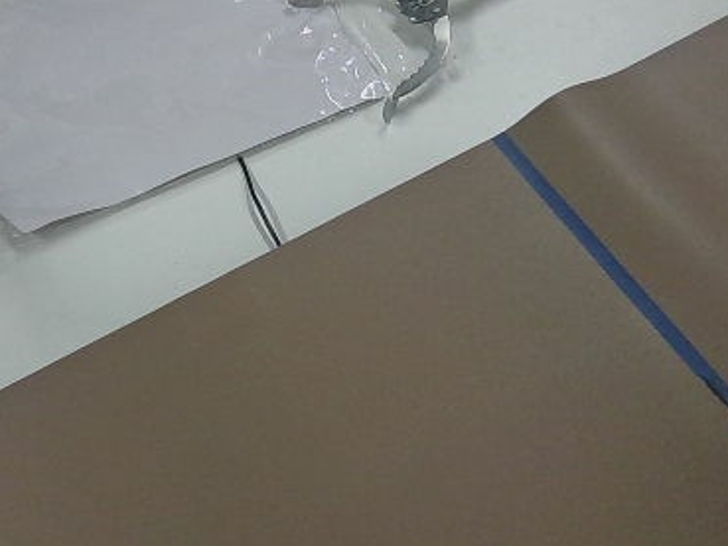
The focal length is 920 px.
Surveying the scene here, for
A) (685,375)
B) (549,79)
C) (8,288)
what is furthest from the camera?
(549,79)

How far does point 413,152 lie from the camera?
2.424ft

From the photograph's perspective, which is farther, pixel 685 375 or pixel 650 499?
pixel 685 375

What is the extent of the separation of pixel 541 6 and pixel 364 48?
0.161 m

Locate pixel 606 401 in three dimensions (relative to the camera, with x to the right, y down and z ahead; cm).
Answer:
(13.1, 6.9, 50.8)

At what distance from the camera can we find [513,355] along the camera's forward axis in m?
0.527

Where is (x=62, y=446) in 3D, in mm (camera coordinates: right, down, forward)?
(-174, 100, 526)

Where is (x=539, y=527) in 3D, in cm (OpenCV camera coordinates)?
(8.9, 12.9, 47.9)

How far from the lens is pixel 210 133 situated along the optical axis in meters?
0.765

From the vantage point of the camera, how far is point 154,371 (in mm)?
544

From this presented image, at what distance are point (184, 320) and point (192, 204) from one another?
195mm

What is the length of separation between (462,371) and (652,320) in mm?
111

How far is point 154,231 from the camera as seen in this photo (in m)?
0.721

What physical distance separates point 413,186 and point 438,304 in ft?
0.288

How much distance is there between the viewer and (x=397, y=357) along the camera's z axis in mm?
534

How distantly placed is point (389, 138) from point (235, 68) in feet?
0.528

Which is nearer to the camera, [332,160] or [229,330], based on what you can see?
[229,330]

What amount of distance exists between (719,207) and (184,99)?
17.53 inches

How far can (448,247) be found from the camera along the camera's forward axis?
567 mm

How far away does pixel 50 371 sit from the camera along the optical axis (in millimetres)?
551

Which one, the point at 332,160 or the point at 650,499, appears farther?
the point at 332,160

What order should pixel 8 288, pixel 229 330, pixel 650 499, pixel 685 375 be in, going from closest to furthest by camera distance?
pixel 650 499
pixel 685 375
pixel 229 330
pixel 8 288

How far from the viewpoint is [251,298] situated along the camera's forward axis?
0.563 metres
